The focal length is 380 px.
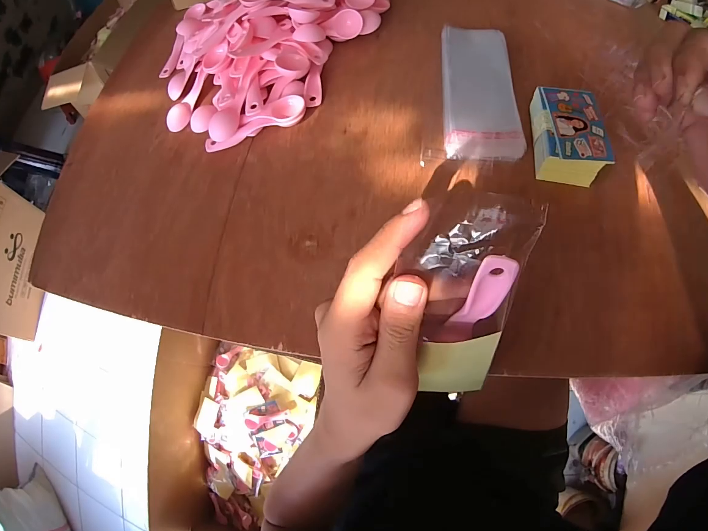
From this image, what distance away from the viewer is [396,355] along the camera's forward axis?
18.2cm

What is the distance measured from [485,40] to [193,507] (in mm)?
1268

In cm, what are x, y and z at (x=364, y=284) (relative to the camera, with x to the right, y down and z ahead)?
(0.5, 0.9, 17.3)

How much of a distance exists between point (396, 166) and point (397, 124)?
49mm

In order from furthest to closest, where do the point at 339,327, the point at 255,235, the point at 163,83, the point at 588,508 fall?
the point at 588,508 → the point at 163,83 → the point at 255,235 → the point at 339,327

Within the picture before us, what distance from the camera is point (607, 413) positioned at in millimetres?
478

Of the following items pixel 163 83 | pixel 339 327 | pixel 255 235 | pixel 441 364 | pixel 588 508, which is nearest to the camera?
pixel 339 327

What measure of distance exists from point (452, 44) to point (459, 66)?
38 millimetres

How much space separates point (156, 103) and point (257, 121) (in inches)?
7.26

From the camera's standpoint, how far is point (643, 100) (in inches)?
4.87

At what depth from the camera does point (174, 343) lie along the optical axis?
2.779 feet

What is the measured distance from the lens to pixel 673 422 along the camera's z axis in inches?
14.38

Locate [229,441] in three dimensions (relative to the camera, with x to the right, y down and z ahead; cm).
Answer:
(-35.9, 45.9, 90.2)

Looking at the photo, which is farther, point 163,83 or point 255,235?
point 163,83

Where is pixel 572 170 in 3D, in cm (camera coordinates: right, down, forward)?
(20.1, -9.1, 30.5)

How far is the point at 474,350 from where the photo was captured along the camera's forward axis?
0.217 meters

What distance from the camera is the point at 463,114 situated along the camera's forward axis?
34.7 centimetres

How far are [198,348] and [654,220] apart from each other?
1014mm

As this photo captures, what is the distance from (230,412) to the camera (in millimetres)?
895

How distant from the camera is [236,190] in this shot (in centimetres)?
35.9

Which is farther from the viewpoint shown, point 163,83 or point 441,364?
point 163,83

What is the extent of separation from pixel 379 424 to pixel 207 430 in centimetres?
89.8

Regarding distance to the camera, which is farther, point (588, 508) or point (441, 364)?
point (588, 508)
